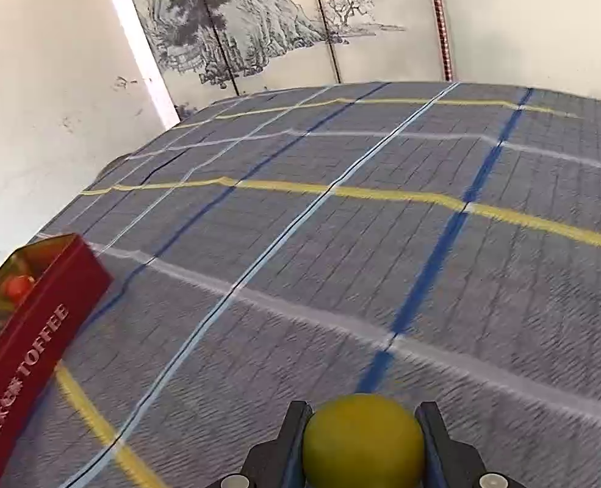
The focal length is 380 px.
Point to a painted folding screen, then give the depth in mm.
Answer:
[303,12], 1067 mm

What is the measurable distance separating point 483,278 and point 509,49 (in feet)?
2.315

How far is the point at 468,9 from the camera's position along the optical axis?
61.9 centimetres

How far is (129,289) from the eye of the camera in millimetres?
263

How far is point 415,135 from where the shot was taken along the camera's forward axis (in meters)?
0.324

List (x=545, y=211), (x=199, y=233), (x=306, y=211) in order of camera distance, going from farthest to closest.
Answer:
(x=199, y=233), (x=306, y=211), (x=545, y=211)

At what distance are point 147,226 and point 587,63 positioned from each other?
2.598 feet

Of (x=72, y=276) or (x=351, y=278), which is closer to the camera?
(x=351, y=278)

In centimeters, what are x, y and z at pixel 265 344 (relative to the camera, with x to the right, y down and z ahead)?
(-1.7, 4.8, 17.6)

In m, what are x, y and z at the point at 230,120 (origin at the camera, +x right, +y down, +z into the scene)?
(-0.117, -0.201, 0.580)

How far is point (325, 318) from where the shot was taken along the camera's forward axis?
6.95 inches

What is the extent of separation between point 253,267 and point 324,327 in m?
0.074

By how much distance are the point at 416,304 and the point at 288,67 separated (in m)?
1.275

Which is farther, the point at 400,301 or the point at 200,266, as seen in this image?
the point at 200,266

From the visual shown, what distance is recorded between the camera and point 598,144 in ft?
0.798

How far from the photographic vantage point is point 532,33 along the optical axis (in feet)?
1.844

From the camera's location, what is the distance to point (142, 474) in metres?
0.136

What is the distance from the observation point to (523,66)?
618mm

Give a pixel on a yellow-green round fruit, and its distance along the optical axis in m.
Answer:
[363,454], 0.084 m

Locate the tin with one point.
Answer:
(8, 365)
